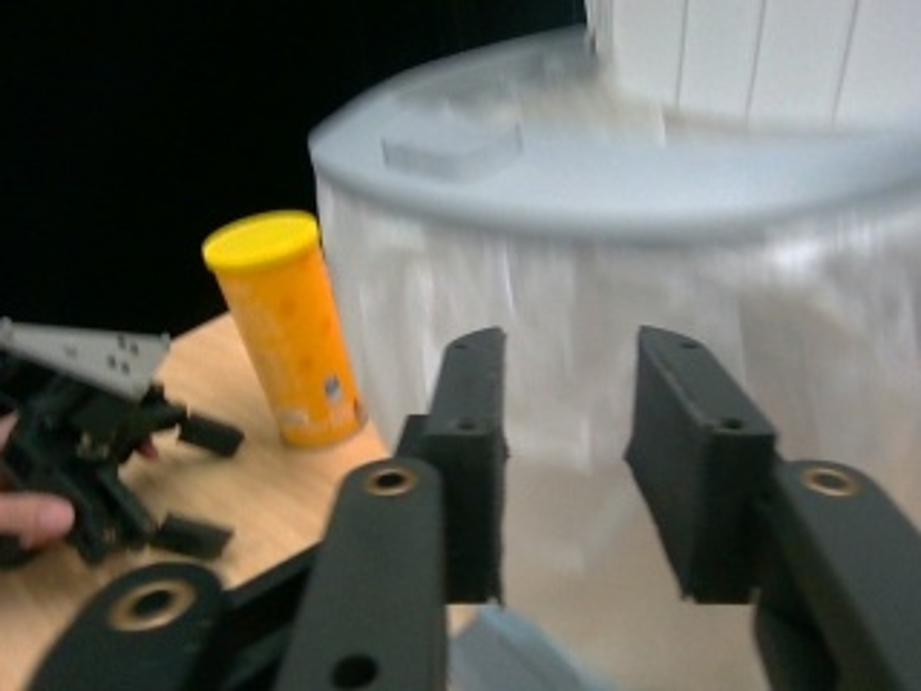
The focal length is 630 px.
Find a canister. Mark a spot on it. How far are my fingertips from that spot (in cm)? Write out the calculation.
Where the fingertips would meet: at (566, 381), depth ≈ 11.2 cm
Canister: at (289, 326), depth ≈ 39.4 cm
Forward = object depth - fingertip depth = 39.4 - 11.2 = 28.2 cm
Right of the fingertips ≈ -15.2 cm
Down from the fingertips ≈ -1.8 cm
Distance = √(forward² + right² + down²) = √(28.2² + (-15.2)² + (-1.8)²) = 32.1 cm
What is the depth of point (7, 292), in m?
0.941
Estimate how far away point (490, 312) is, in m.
0.131
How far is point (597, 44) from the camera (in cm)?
27.5
